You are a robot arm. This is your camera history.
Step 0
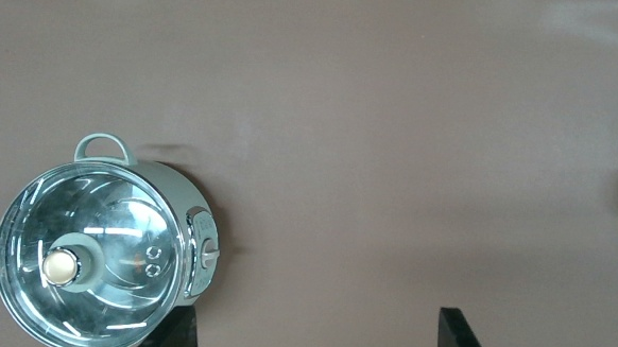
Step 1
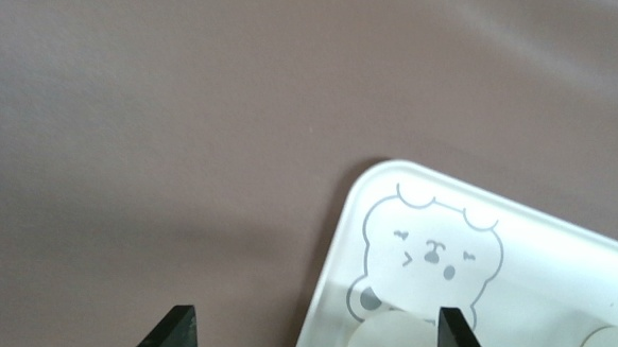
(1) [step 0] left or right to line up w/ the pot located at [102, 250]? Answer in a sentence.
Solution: Compared with the jaws, the pot located at [102, 250] is off to the left.
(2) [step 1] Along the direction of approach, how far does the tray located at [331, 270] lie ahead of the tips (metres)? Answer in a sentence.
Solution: Moving straight along its axis, the tool tip reaches the level of the tray located at [331, 270] after 0.08 meters.
